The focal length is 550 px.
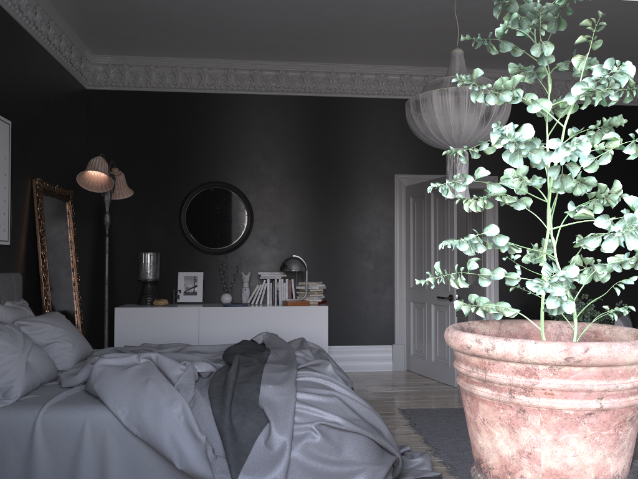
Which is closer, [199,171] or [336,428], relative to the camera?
[336,428]

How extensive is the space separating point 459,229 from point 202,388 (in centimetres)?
1078

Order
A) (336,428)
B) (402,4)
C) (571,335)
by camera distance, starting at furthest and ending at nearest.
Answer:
(402,4) → (336,428) → (571,335)

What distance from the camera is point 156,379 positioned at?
3.23 meters

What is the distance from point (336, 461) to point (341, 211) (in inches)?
176

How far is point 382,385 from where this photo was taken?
6.23 meters

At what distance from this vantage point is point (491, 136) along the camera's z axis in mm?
965

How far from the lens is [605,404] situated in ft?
2.89

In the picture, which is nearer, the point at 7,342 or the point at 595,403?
the point at 595,403

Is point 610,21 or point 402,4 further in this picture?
point 610,21

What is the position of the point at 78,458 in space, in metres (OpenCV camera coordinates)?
(-1.31, 1.13, 3.01)

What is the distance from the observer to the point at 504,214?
7.31 m

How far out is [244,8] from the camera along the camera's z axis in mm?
5487

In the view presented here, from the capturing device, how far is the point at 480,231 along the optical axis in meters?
7.58

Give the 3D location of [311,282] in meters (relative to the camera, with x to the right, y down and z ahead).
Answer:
(-0.09, 0.38, 6.67)

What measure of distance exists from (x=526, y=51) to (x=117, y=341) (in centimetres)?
583

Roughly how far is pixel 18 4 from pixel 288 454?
4533 millimetres

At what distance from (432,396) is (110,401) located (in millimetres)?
3595

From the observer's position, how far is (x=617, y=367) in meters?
0.88

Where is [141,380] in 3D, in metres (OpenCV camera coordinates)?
(-1.04, 0.76, 3.22)

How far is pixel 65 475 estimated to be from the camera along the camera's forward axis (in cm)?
302

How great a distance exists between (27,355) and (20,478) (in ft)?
2.35

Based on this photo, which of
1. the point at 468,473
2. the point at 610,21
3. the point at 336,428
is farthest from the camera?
the point at 610,21
